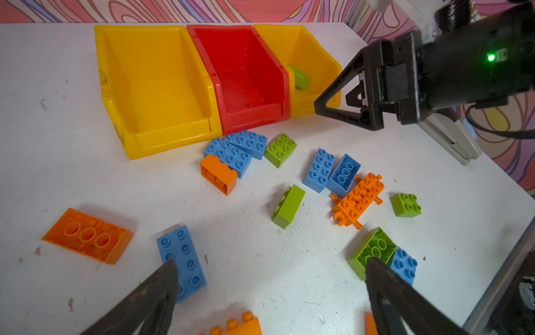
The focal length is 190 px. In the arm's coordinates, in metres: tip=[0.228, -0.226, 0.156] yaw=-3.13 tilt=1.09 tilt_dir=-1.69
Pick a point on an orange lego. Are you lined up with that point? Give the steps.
Orange lego: pixel (80, 233)
Spot straight below the gripper: (236, 288)
Error right in the image ~ -0.164 m
Error up in the image ~ 0.042 m
Image right, in the arm's axes = (cos(yaw), sin(yaw)) = (cos(-3.13), sin(-3.13)) = (-1.000, -0.012)
Image up, in the arm's axes = (-sin(yaw), cos(yaw)) = (0.012, -1.000)
Move = error right * image right + error up * image up = -0.164 * (-1.000, -0.012) + 0.042 * (0.012, -1.000) = (0.165, -0.040) m
Goal = tip + move = (0.228, -0.226) + (0.165, -0.040) = (0.393, -0.266) m
Length of the move = sqrt(0.165**2 + (-0.040)**2) = 0.170 m
Lined up (within 0.02 m)? 0.170 >= 0.02, so no
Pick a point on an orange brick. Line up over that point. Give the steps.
Orange brick: pixel (216, 171)
Spot straight below the gripper: (236, 288)
Error right in the image ~ -0.041 m
Error up in the image ~ 0.118 m
Image right, in the arm's axes = (cos(yaw), sin(yaw)) = (cos(-3.13), sin(-3.13)) = (-1.000, -0.012)
Image up, in the arm's axes = (-sin(yaw), cos(yaw)) = (0.012, -1.000)
Move = error right * image right + error up * image up = -0.041 * (-1.000, -0.012) + 0.118 * (0.012, -1.000) = (0.042, -0.118) m
Goal = tip + move = (0.228, -0.226) + (0.042, -0.118) = (0.270, -0.344) m
Length of the move = sqrt(0.042**2 + (-0.118)**2) = 0.125 m
Lined up before the move (within 0.02 m)? 0.125 >= 0.02, so no
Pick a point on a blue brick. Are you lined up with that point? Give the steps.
Blue brick: pixel (175, 244)
Spot straight below the gripper: (236, 288)
Error right in the image ~ -0.071 m
Error up in the image ~ 0.036 m
Image right, in the arm's axes = (cos(yaw), sin(yaw)) = (cos(-3.13), sin(-3.13)) = (-1.000, -0.012)
Image up, in the arm's axes = (-sin(yaw), cos(yaw)) = (0.012, -1.000)
Move = error right * image right + error up * image up = -0.071 * (-1.000, -0.012) + 0.036 * (0.012, -1.000) = (0.071, -0.035) m
Goal = tip + move = (0.228, -0.226) + (0.071, -0.035) = (0.299, -0.261) m
Length of the move = sqrt(0.071**2 + (-0.035)**2) = 0.079 m
Lined up (within 0.02 m)? 0.079 >= 0.02, so no
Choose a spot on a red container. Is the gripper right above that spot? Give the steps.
Red container: pixel (249, 76)
Spot straight below the gripper: (236, 288)
Error right in the image ~ -0.008 m (measured parallel to the ground, though from here the point appears right of the landing spot)
Error up in the image ~ 0.356 m
Image right, in the arm's axes = (cos(yaw), sin(yaw)) = (cos(-3.13), sin(-3.13)) = (-1.000, -0.012)
Image up, in the arm's axes = (-sin(yaw), cos(yaw)) = (0.012, -1.000)
Move = error right * image right + error up * image up = -0.008 * (-1.000, -0.012) + 0.356 * (0.012, -1.000) = (0.012, -0.356) m
Goal = tip + move = (0.228, -0.226) + (0.012, -0.356) = (0.240, -0.582) m
Length of the move = sqrt(0.012**2 + (-0.356)**2) = 0.356 m
Lined up (within 0.02 m)? 0.356 >= 0.02, so no
